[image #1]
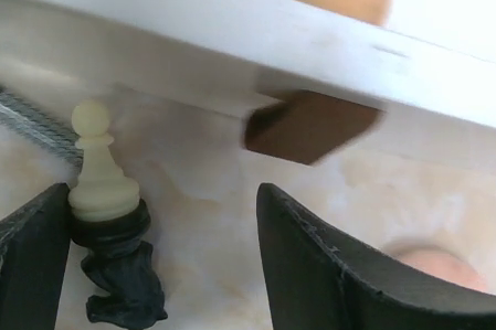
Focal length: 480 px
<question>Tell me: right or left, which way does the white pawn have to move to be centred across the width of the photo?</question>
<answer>right</answer>
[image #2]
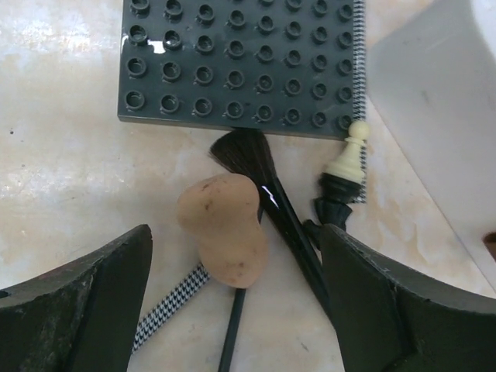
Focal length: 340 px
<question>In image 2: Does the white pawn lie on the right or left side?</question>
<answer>right</answer>
